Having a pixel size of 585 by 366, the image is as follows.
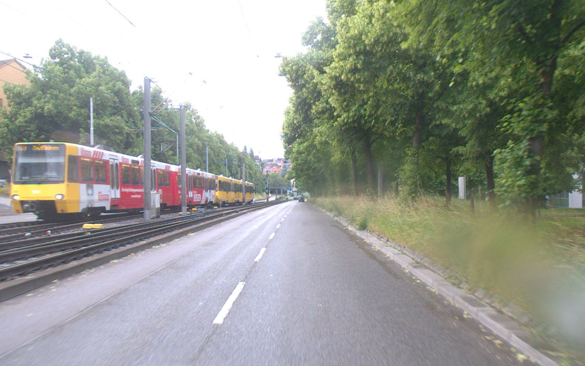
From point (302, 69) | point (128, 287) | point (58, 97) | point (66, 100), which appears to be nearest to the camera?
point (128, 287)

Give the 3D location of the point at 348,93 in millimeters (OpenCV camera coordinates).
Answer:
(1908, -2917, 19273)

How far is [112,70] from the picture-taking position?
69.8 m

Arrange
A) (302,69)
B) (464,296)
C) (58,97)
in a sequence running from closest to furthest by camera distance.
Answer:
(464,296)
(302,69)
(58,97)

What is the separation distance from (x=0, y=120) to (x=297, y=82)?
165ft

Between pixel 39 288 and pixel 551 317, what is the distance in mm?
7289

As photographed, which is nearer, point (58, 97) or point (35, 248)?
point (35, 248)

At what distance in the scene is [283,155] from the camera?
80077mm

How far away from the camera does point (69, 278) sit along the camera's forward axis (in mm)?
10001

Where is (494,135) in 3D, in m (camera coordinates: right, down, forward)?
(8.22, -1.86, 22.75)

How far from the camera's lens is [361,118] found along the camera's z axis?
85.1 ft

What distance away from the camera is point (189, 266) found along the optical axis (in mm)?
11573

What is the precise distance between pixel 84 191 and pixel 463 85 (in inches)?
702

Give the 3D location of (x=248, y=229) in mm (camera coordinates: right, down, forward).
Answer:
(-1779, 1801, 22928)

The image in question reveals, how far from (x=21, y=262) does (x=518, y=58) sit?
10.6 metres

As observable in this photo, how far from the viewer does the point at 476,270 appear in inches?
326

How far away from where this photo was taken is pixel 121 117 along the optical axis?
63.2 m

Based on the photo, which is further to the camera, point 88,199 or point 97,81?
point 97,81

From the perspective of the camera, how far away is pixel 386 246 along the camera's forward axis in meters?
14.8

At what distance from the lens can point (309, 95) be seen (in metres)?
27.3

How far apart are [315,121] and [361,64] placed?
574 inches

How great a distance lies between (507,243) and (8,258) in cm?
1005

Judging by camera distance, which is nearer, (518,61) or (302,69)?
(518,61)
